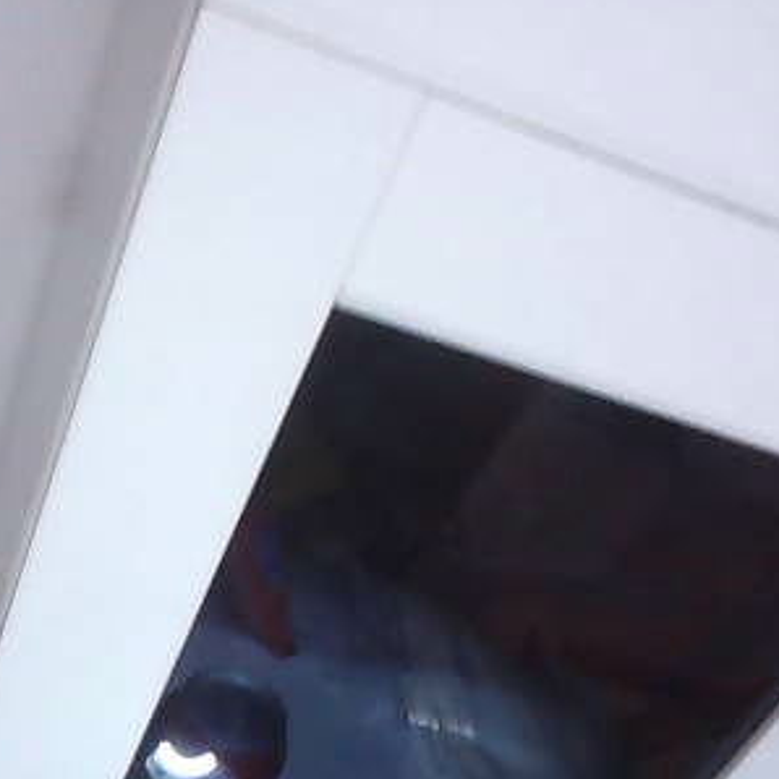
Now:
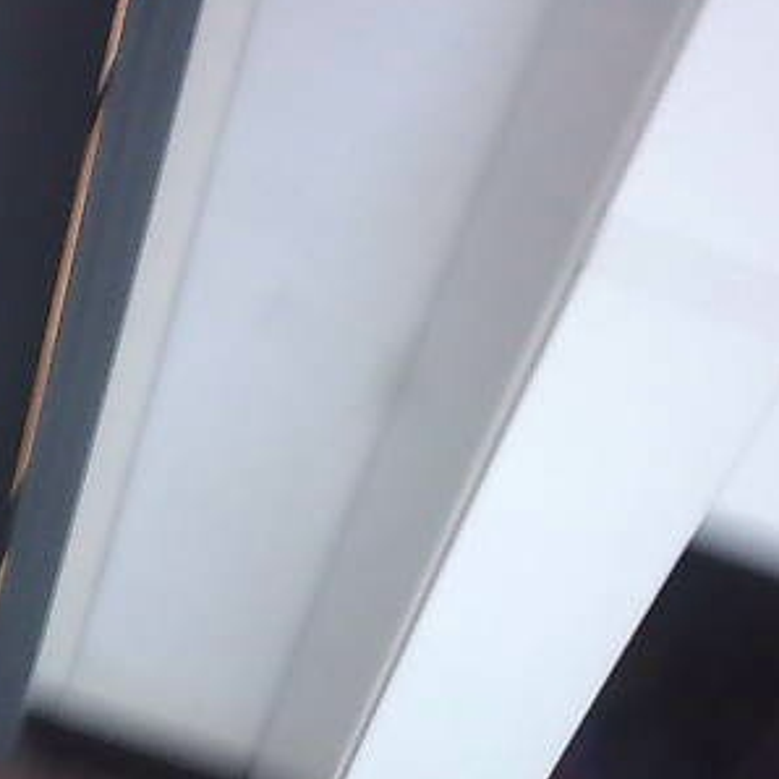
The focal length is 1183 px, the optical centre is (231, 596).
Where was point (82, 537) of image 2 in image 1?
out of view
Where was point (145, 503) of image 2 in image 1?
out of view
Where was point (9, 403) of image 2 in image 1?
out of view
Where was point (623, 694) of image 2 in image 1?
[289, 481]
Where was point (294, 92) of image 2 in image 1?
out of view
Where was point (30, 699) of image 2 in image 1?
out of view
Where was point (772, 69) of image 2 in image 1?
out of view
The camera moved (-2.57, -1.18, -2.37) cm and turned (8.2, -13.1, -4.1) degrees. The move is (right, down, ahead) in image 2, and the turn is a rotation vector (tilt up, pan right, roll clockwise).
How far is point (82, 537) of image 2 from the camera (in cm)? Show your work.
Same point in image 1: out of view, so can't triangulate
Estimated depth ≈ 127.4 cm
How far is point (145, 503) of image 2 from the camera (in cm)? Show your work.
Same point in image 1: out of view, so can't triangulate
Estimated depth ≈ 123.4 cm
